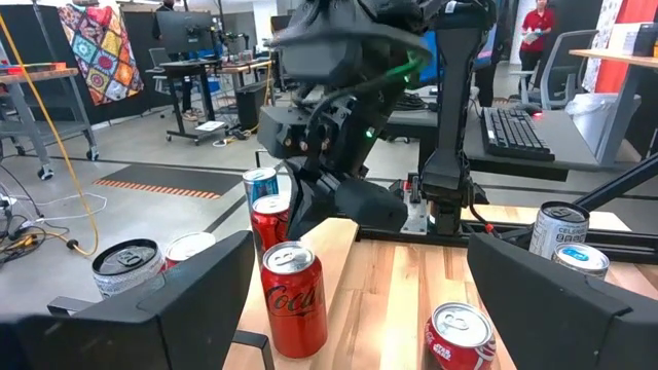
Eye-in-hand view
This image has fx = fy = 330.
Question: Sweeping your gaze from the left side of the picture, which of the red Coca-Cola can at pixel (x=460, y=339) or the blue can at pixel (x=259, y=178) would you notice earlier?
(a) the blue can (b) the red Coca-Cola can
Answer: a

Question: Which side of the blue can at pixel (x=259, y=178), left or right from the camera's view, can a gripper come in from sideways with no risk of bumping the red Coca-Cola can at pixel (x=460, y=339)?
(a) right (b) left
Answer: b

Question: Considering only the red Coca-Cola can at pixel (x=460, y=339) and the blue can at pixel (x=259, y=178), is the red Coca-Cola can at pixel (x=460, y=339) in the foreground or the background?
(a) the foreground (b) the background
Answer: a

